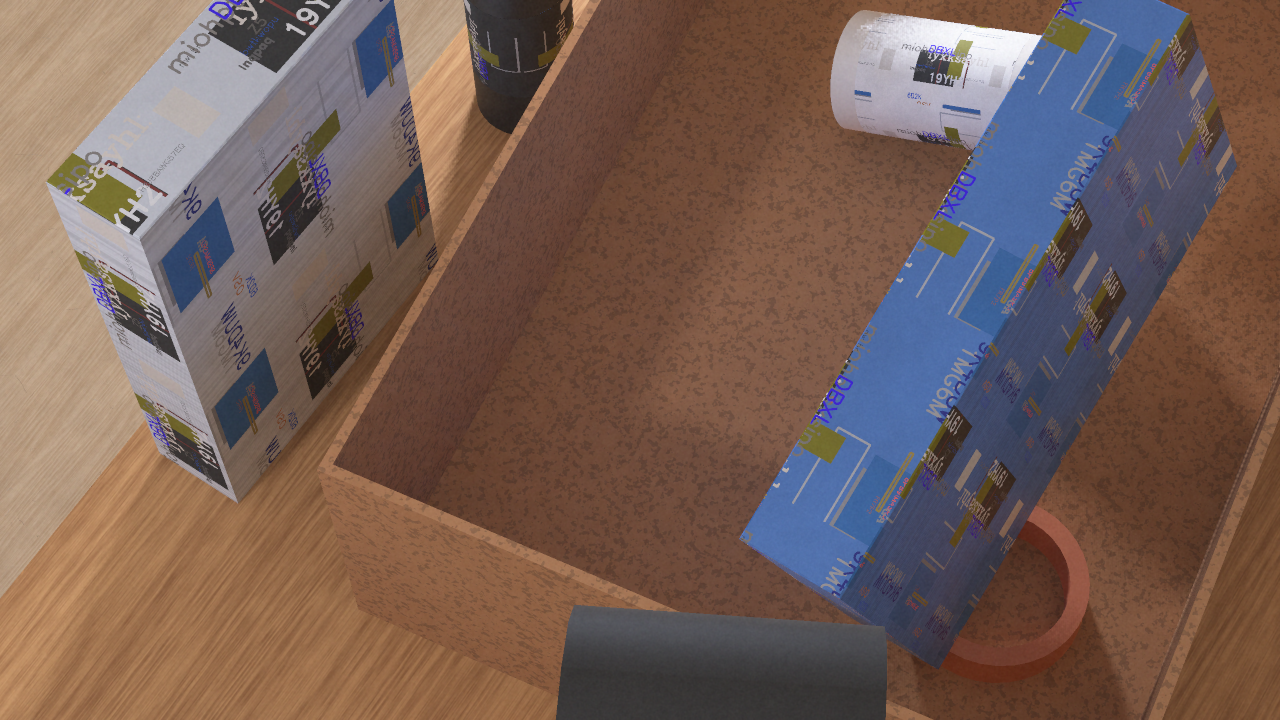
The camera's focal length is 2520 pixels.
[request] Tell me the distance between the camera and the box at pixel (252, 222). A rough figure will do.
[reply] 1.2 metres
[request] What's the distance to the surface at (356, 702) from the camera position? A rough figure will do.
[reply] 1.3 metres
[request] Pick the nearer of the surface at (136, 409) and the surface at (1202, 382).
[reply] the surface at (1202, 382)
[request] What depth would a depth sensor at the camera report for the surface at (71, 278)? A rough figure will do.
[reply] 2.4 metres
[request] what depth is the surface at (374, 278) at
A rough figure will do.
[reply] 1.4 metres
[request] Length of the straight line joining the surface at (136, 409) and the box at pixel (252, 222)? A rough figure will do.
[reply] 1.2 metres
